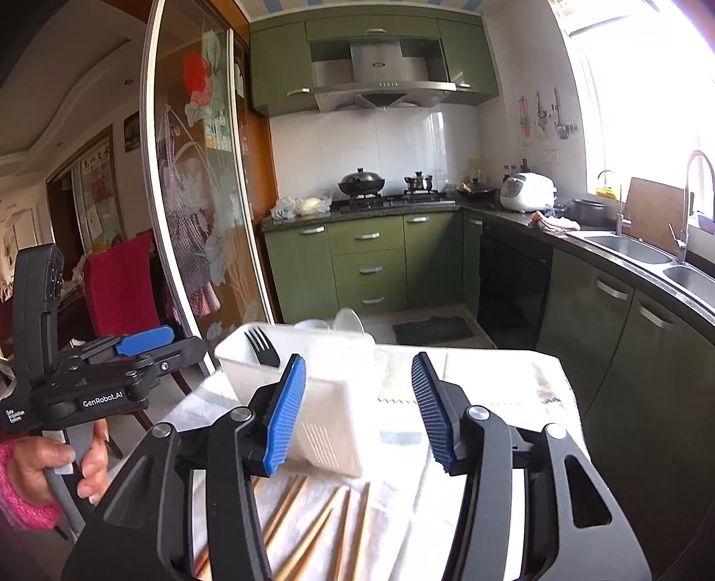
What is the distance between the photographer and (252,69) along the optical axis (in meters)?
1.301

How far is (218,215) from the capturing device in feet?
3.623

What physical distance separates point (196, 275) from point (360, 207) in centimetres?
115.0

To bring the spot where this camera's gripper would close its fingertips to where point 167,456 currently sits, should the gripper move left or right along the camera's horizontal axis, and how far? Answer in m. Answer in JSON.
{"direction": "left", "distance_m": 0.053}

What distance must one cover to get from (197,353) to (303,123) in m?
2.188

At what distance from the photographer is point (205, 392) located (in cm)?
40.0

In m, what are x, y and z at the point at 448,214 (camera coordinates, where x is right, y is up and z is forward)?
(0.587, 0.509, 1.610)

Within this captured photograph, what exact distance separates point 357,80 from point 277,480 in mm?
2059

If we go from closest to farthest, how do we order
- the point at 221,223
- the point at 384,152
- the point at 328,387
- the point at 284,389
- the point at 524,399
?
the point at 284,389, the point at 328,387, the point at 524,399, the point at 221,223, the point at 384,152

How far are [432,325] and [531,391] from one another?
1510 millimetres

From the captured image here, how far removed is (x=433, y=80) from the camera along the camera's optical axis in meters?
1.589

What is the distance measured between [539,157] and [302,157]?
1.726 meters

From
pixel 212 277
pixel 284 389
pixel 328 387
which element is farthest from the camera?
pixel 212 277

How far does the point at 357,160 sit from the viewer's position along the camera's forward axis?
196.6 centimetres

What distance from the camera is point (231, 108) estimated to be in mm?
1157

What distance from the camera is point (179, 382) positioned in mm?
1179

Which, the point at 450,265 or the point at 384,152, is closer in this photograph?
the point at 450,265

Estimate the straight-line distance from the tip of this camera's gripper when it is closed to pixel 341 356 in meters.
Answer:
0.116

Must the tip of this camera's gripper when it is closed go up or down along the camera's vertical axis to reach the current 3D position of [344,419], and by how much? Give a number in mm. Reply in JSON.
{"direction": "down", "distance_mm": 61}

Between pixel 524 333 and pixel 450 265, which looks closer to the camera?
pixel 524 333

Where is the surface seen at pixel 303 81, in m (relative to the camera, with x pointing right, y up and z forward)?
(-0.341, 1.403, 1.384)

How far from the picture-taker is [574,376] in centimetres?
72.7

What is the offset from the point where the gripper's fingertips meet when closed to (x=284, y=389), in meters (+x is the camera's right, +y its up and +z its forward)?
(-0.027, 0.002, -0.035)

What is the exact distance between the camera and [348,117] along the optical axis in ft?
5.996

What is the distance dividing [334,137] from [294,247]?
3.188 feet

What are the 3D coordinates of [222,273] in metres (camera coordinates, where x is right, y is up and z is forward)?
(-0.588, 0.098, 1.123)

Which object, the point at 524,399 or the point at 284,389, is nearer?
the point at 284,389
